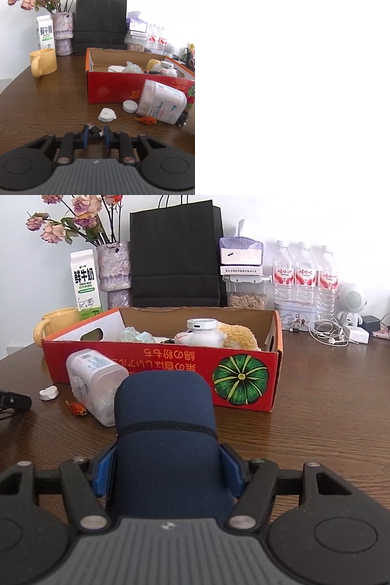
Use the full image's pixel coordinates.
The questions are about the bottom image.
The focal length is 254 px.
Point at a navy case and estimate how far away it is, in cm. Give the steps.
Position in the image: (165, 432)
Edge pixels: (117, 444), (219, 446)
Span in pixels = sqrt((219 - 117)**2 + (446 - 444)**2) = 102 px
Actual span ~ 4.7 cm
Depth = focal length * actual span / span in pixels = 254 * 4.7 / 102 = 11.7 cm
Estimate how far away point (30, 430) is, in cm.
26.4
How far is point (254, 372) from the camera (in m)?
0.24
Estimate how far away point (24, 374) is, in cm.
42.3
